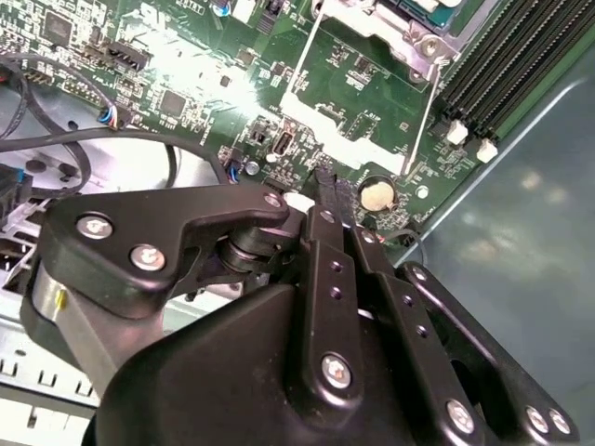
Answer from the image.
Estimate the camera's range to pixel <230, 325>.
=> 7.0 centimeters.
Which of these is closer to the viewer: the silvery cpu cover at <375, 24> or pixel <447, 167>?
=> The silvery cpu cover at <375, 24>.
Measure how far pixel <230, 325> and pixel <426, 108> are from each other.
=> 15.7 centimeters.
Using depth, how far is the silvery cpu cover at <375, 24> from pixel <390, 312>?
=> 12.9 centimeters.
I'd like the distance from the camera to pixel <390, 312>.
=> 8.8 centimeters.
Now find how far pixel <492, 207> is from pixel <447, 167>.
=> 3.4 centimeters.
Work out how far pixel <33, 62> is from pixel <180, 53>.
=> 7.3 centimeters.
